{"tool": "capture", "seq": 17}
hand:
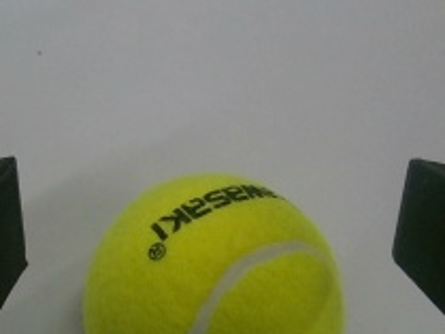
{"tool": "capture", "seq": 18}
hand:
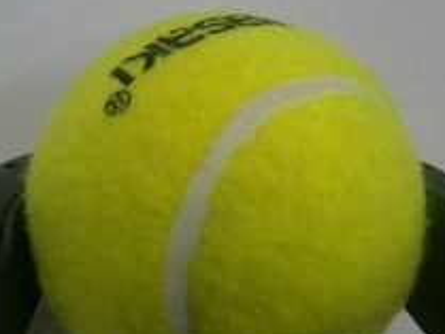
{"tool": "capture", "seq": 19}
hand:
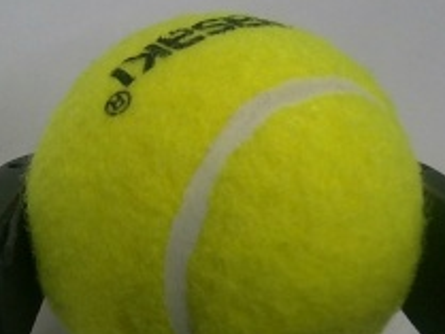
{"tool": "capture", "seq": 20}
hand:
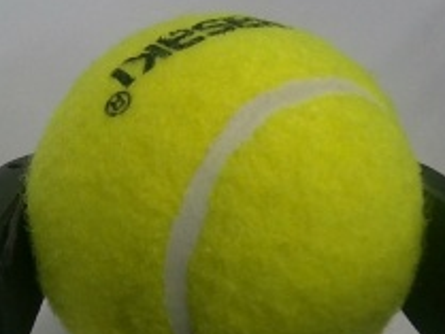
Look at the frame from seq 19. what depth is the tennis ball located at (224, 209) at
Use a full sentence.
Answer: The camera sees the tennis ball located at (224, 209) at a depth of 6.0 cm.
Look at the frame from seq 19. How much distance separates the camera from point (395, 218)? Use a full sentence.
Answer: Point (395, 218) appears at a camera distance of 7.0 cm.
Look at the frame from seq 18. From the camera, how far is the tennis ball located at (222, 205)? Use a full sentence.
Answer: From the look of it, the tennis ball located at (222, 205) is 5.9 cm from the camera.
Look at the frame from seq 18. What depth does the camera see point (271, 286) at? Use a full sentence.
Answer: The depth of point (271, 286) is 6.0 cm.
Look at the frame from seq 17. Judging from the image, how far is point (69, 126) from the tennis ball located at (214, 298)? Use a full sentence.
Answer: The vector from point (69, 126) to the tennis ball located at (214, 298) has a length of 10.8 cm.
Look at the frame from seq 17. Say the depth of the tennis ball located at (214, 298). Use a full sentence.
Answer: Relative to the camera, the tennis ball located at (214, 298) sits at a depth of 9.4 cm.
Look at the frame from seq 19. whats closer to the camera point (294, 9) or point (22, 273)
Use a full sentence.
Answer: Of point (294, 9) and point (22, 273), the one in front from the camera's view is point (22, 273).
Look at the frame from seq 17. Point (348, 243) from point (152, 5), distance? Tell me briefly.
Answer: Straight-line distance, point (348, 243) to point (152, 5): 14.0 cm.
